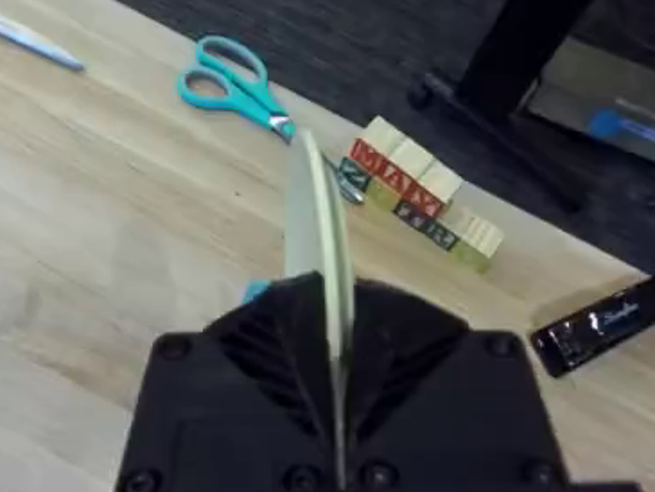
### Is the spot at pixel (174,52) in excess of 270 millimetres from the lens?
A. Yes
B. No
A

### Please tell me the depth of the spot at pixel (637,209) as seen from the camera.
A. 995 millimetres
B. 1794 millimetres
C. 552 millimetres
B

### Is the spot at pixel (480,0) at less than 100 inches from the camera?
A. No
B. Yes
B

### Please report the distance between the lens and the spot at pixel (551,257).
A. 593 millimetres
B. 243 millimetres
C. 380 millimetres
A

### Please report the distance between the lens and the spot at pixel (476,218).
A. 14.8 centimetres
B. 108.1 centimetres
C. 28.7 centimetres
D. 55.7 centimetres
D

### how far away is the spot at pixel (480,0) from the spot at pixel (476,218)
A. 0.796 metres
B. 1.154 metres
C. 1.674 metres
C

